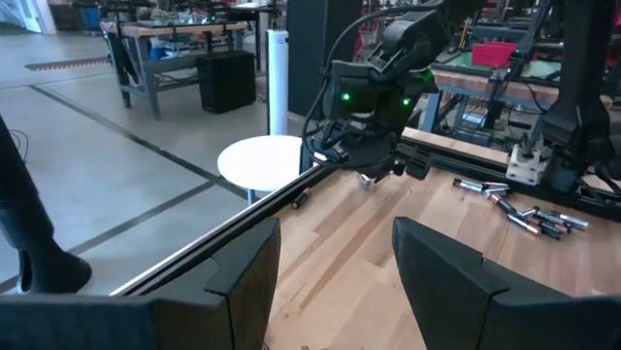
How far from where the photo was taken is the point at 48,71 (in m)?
4.572

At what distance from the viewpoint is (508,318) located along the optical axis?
5.5 cm

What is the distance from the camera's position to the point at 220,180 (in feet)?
7.400

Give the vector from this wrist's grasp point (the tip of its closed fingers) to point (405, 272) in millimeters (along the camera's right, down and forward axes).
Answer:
(18, 10, -14)

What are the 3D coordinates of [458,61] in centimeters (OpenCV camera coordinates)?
(78.0, -61.9, 167.1)

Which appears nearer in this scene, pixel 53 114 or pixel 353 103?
pixel 353 103

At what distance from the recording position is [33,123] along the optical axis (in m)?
3.004

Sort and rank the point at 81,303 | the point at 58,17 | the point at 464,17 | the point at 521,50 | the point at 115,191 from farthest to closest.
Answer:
1. the point at 58,17
2. the point at 115,191
3. the point at 521,50
4. the point at 464,17
5. the point at 81,303

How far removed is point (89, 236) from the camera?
1701 mm

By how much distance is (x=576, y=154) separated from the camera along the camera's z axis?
50.3 cm

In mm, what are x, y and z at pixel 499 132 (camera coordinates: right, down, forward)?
(1390, -334, 2326)

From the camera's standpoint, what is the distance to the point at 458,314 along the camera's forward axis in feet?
0.227

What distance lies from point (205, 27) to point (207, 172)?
1.921 metres

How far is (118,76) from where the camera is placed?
3378 mm

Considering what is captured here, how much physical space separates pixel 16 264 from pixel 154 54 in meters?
2.549

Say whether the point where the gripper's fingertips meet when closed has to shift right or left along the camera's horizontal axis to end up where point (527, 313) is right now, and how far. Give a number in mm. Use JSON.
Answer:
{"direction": "right", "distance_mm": 25}

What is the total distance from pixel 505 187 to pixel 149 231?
1.750m

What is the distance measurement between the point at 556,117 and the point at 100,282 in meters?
1.760

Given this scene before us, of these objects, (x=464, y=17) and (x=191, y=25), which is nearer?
(x=464, y=17)

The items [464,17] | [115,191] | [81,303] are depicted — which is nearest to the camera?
[81,303]

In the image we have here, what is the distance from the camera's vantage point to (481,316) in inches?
2.42

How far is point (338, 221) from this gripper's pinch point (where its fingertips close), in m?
0.375

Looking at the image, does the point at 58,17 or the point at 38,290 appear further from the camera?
the point at 58,17

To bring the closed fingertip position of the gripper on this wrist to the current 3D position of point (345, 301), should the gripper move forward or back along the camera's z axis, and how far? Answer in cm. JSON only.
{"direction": "forward", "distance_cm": 24.3}

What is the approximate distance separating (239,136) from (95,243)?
1.560 m

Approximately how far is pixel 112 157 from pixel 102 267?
50.38 inches

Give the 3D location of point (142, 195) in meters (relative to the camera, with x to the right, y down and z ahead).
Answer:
(-1.119, 0.120, 2.053)
